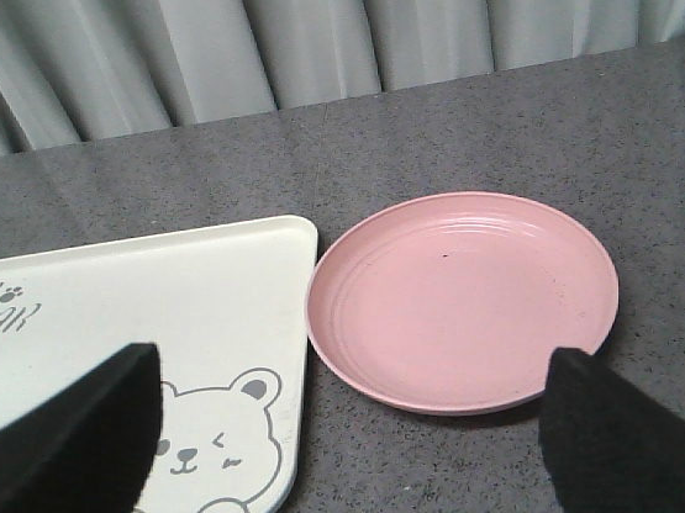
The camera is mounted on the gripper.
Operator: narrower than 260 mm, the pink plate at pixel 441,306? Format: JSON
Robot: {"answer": true}
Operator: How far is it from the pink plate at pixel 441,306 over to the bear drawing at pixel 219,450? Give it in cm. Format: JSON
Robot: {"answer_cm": 16.9}
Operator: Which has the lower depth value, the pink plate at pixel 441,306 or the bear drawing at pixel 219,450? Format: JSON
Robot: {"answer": "bear drawing"}
